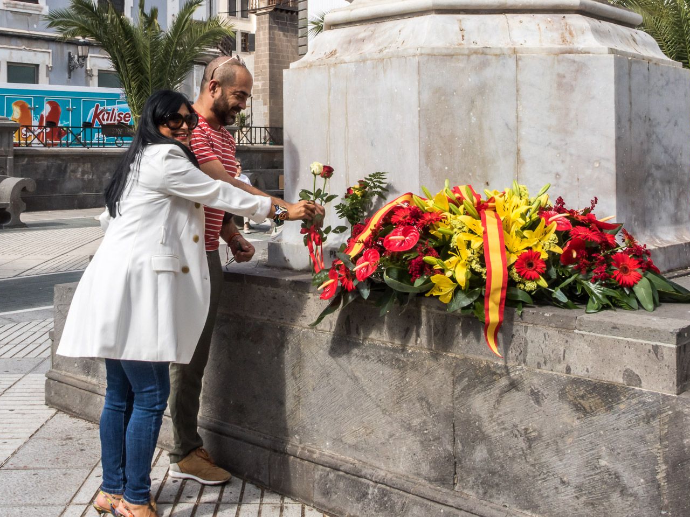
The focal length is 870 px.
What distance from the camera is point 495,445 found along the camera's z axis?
3.08m

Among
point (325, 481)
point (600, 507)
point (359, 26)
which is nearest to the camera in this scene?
point (600, 507)

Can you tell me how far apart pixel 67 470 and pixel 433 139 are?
231 centimetres

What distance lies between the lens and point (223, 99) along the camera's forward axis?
3794 mm

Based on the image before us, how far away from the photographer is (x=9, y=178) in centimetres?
1697

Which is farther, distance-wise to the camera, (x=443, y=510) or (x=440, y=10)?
(x=440, y=10)

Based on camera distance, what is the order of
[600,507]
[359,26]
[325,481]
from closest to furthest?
[600,507]
[325,481]
[359,26]

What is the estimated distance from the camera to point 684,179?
4425 mm

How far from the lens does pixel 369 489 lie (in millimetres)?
3464

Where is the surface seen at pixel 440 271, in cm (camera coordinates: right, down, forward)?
(34, 5, 311)

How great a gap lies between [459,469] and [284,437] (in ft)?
3.17

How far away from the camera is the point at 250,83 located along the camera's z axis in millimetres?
3836

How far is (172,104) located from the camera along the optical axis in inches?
134

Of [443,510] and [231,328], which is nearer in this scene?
[443,510]

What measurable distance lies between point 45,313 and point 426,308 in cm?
596

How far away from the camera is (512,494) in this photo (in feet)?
9.98

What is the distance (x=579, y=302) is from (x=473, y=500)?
0.81 m

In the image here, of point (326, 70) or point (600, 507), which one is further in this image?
point (326, 70)

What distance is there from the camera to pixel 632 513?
2744mm

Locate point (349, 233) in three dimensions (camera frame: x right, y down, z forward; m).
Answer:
(0.02, -0.12, 4.12)

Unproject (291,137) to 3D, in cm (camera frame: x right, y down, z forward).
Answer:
(-27, -61, 442)

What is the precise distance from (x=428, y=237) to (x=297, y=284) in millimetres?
779

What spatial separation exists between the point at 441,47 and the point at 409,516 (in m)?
1.98
